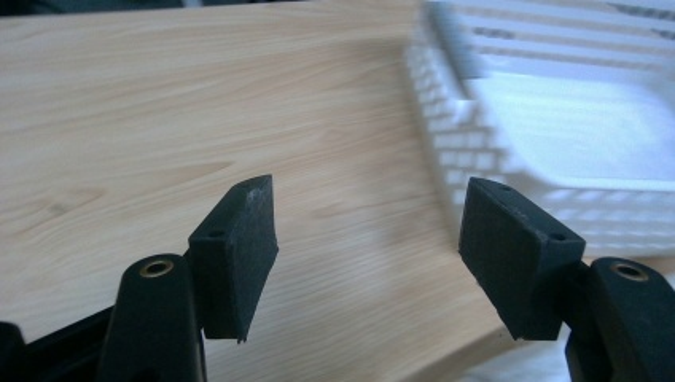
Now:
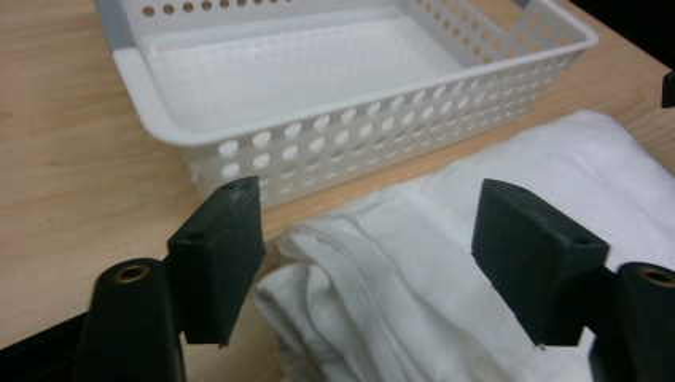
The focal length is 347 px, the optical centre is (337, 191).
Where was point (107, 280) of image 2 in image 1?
on the gripper
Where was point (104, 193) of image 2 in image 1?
hidden
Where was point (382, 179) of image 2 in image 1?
hidden
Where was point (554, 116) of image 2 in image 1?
out of view
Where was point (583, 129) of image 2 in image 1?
out of view
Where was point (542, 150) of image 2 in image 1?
out of view
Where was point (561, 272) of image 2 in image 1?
on the gripper
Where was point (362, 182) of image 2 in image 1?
hidden
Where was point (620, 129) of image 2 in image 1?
out of view
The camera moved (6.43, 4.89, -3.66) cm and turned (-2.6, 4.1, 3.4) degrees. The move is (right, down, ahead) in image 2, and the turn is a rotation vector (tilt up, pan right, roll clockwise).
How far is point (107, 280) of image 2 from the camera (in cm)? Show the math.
Match in image 1: it moves with the camera, so can't triangulate
Estimated depth: about 6.5 cm
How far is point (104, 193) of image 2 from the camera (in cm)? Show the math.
Match in image 1: hidden, so can't triangulate
Estimated depth: about 20.0 cm
